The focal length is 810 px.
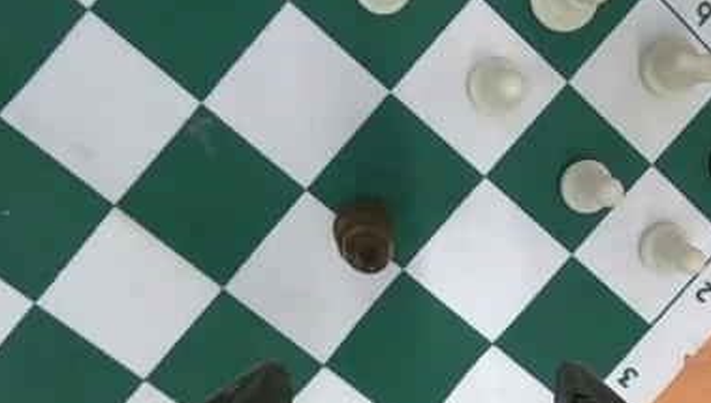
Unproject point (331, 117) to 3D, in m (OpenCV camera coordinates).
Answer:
(-0.006, -0.023, 0.237)

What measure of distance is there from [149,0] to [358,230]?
84 millimetres

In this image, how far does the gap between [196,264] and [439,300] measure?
72 mm

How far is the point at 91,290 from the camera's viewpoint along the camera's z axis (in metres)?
0.240

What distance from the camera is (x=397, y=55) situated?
23.6cm

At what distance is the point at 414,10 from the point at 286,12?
0.035 metres

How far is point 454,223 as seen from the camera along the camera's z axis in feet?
0.796

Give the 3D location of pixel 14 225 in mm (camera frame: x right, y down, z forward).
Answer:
(-93, 7, 236)

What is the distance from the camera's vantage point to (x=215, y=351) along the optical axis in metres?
0.244

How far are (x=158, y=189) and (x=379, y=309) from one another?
72 millimetres

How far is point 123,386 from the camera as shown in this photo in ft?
0.800

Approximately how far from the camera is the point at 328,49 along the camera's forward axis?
0.769ft

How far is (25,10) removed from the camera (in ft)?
0.752

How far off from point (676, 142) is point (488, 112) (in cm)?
6.1

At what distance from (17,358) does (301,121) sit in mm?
106

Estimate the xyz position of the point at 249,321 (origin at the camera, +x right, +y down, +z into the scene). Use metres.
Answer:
(-0.031, 0.036, 0.243)

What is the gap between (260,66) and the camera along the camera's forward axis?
0.234 metres

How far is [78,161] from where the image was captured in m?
0.235
